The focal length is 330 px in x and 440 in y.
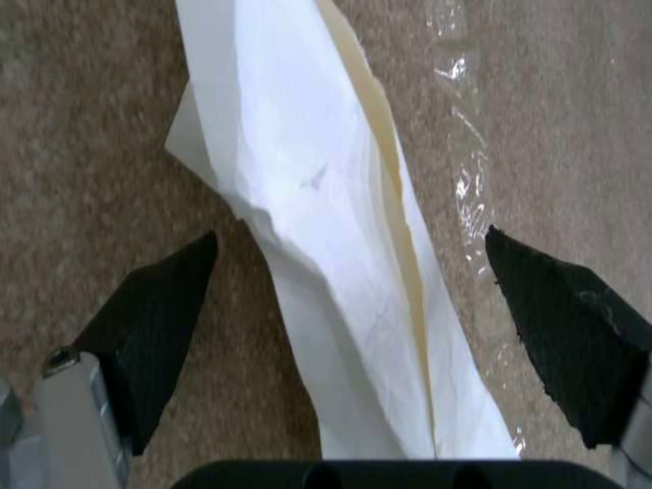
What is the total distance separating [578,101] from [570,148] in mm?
51

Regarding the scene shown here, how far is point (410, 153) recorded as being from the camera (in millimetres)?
190

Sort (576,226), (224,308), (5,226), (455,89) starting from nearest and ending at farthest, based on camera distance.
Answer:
(5,226)
(224,308)
(455,89)
(576,226)

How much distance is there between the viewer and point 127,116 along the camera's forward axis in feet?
0.37

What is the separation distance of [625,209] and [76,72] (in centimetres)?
52.3

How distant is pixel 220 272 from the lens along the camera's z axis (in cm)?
12.6

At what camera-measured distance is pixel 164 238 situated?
0.12 meters

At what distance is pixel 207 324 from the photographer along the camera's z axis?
0.12 meters

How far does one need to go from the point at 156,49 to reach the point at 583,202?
14.90 inches

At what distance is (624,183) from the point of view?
39.9 centimetres

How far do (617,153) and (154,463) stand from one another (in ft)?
1.67

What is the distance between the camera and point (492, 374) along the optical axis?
8.72 inches

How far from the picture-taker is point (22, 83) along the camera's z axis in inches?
3.85

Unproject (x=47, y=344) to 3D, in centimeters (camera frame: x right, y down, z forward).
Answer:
(-8.3, 2.2, 9.7)

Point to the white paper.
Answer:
[339,238]

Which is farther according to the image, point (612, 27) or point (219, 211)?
point (612, 27)

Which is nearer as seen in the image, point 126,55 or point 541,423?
point 126,55

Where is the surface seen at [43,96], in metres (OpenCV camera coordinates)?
(-0.087, -0.034, 0.100)
